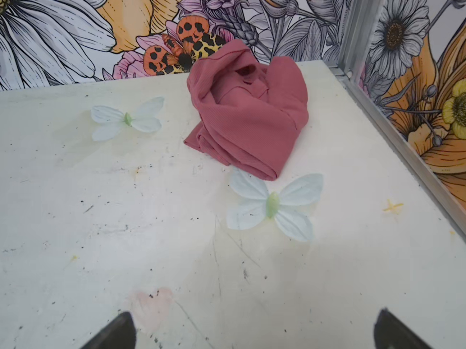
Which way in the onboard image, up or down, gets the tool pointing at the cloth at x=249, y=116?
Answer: Up
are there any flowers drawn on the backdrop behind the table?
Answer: yes, the backdrop is covered in big drawn flowers.
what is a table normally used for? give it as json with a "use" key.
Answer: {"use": "holding things up on a flat surface"}
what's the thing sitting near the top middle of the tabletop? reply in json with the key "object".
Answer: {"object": "crumpled cloth"}
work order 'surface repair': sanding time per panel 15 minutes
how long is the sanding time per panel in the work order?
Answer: 15 minutes
